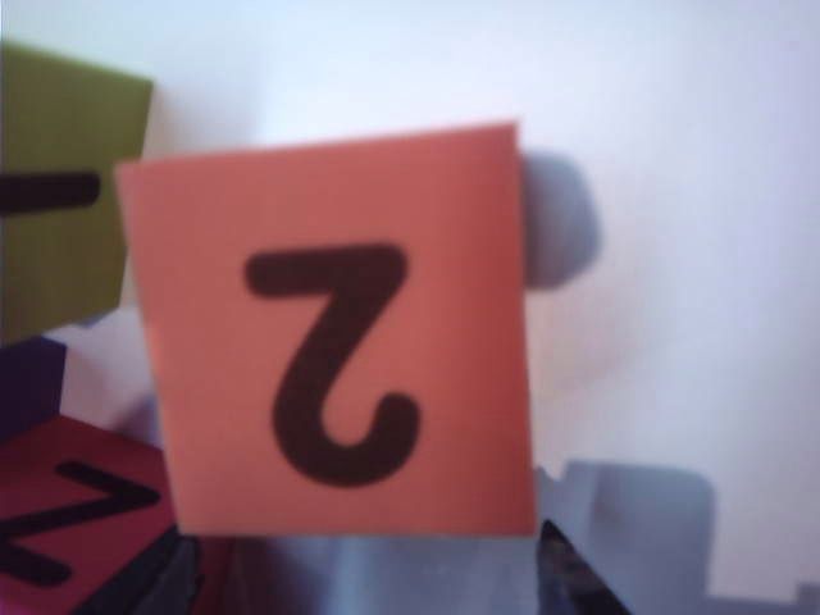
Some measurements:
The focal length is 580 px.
Estimate how much forward motion is left before the fingertips draw even with the lime-green block at pixel [58, 191]. Use cm.
The lime-green block at pixel [58, 191] is 3.5 centimetres ahead.
Right or left: which way to slide the gripper toward the lime-green block at pixel [58, 191]?
I'm going with left.
Is the separation between the orange block at pixel [335, 333] and the tool tip below 2 centimetres?
no
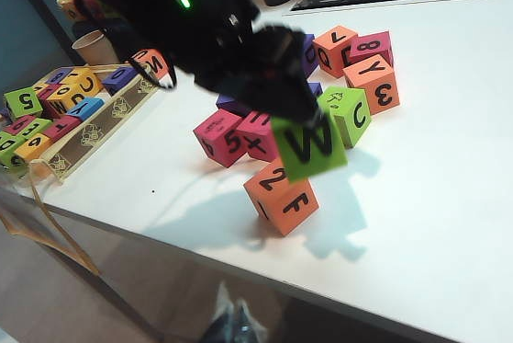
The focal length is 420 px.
Estimate how much forward motion is left before the fingertips draw even with the held cube at pixel [309, 148]. Use cm.
The held cube at pixel [309, 148] is 22.7 centimetres ahead.
Right or left: which way to slide the gripper toward the held cube at pixel [309, 148]?
I'm going with right.
